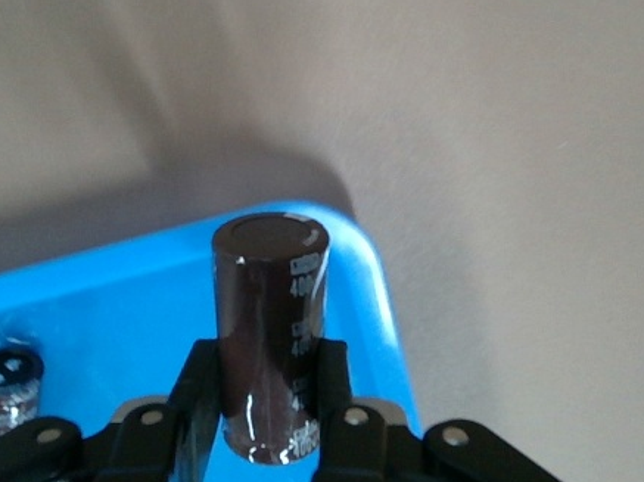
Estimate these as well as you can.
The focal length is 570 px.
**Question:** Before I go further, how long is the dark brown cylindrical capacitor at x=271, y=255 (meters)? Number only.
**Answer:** 0.065

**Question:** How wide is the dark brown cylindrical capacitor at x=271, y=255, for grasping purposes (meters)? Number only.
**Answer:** 0.025

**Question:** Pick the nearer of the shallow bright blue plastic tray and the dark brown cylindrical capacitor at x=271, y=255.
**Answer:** dark brown cylindrical capacitor

